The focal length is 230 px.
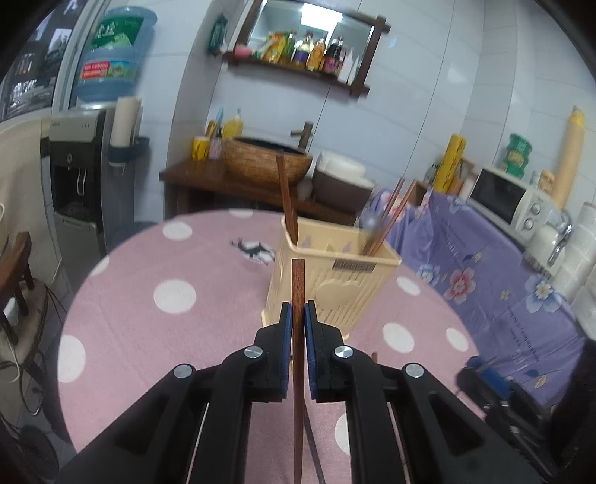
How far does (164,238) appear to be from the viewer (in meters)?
0.414

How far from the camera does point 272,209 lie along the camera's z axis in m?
0.867

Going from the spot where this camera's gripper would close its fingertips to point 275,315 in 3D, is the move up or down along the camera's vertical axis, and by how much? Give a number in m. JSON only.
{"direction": "down", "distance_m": 0.047}

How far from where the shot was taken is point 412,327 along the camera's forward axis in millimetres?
396

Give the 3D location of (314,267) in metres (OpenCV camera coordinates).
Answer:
(0.017, 0.018, 0.232)

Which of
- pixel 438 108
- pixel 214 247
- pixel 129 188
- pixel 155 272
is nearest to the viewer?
pixel 155 272

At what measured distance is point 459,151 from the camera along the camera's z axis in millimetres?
940

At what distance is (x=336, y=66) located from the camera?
0.822 m

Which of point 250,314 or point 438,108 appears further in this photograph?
point 438,108

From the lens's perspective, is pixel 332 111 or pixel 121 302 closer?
pixel 121 302

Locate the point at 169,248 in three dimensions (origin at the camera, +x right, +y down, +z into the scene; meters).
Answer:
(-0.250, -0.002, 0.393)

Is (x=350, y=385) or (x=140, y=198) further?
(x=140, y=198)

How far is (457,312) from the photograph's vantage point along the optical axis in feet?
2.302

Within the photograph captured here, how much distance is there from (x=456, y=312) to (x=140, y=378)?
95.5 cm

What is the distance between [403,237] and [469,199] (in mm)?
501

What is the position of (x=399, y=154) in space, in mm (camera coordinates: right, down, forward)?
(596, -565, 1179)

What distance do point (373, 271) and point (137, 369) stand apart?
304 millimetres

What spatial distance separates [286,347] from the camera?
0.087 m

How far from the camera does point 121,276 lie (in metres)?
0.292

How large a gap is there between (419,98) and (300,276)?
1.439 m

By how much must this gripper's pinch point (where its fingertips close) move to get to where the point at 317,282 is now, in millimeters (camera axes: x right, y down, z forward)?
(21, 0, 113)

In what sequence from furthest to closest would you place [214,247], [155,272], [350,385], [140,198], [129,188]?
[140,198] → [129,188] → [214,247] → [155,272] → [350,385]

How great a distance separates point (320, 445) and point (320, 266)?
0.204m

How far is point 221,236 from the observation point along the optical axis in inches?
19.04

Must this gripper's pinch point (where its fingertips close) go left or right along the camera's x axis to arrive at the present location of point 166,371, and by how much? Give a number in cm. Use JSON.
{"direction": "left", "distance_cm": 15.3}

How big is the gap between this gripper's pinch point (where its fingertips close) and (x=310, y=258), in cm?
9.8

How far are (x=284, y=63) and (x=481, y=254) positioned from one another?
4.001 ft
